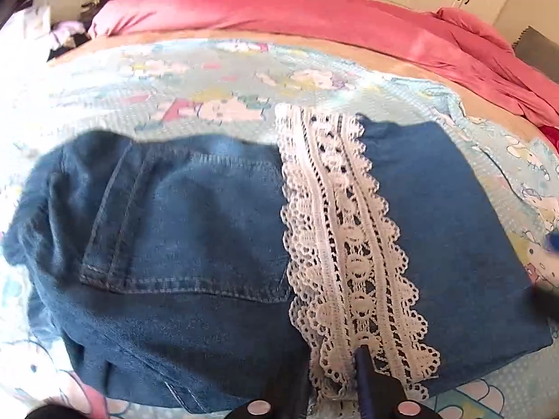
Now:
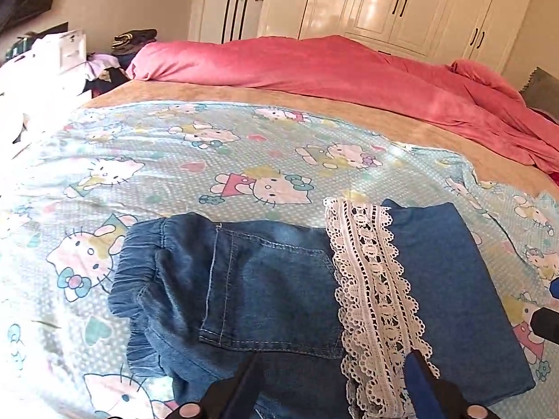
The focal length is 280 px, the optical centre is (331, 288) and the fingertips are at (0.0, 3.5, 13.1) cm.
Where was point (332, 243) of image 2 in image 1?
[281, 152]
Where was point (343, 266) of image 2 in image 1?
[292, 177]
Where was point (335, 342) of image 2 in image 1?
[280, 278]
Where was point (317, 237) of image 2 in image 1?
[266, 151]
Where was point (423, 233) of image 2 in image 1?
[404, 149]
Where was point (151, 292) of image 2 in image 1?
[34, 223]
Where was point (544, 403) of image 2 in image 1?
[556, 366]
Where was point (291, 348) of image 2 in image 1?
[208, 287]
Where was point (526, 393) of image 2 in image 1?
[537, 353]
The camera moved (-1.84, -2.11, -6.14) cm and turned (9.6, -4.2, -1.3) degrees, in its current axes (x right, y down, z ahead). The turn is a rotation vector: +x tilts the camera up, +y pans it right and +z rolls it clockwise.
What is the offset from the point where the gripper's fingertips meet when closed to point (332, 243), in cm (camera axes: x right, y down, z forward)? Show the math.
In image 1: (281, 152)
Lens distortion: too large to triangulate
Depth by eye ≈ 23.9 cm
Right of the camera = (x − centre x) × depth ÷ focal length = (332 − 331) × 23.9 ÷ 280 = 0.1 cm
Down from the camera = (y − centre y) × depth ÷ focal length = (243 − 288) × 23.9 ÷ 280 = -3.8 cm
Offset = (right, down, depth) − fingertips = (0.1, -3.8, 23.9) − (0.0, 3.5, 13.1) = (0.1, -7.3, 10.8) cm
Between the fingers? no
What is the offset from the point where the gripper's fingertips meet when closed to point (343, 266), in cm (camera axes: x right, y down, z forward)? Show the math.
In image 1: (292, 177)
Lens distortion: too large to triangulate
Depth by eye ≈ 22.0 cm
Right of the camera = (x − centre x) × depth ÷ focal length = (343 − 331) × 22.0 ÷ 280 = 0.9 cm
Down from the camera = (y − centre y) × depth ÷ focal length = (266 − 288) × 22.0 ÷ 280 = -1.7 cm
Offset = (right, down, depth) − fingertips = (0.9, -1.7, 22.0) − (0.0, 3.5, 13.1) = (0.9, -5.2, 8.9) cm
Between the fingers? no
